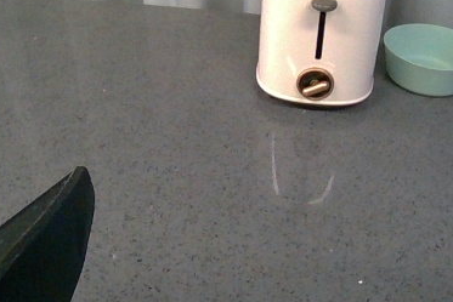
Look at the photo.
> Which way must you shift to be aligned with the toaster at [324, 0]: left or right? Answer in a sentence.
Compared with the jaws, the toaster at [324, 0] is off to the right.
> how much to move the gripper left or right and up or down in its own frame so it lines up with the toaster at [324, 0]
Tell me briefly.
Shift 2.8 in to the right and 3.4 in down.
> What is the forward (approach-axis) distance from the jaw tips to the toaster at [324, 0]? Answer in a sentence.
Only counting the approach direction, the toaster at [324, 0] is forward of the fingertip plane by 13.9 in.
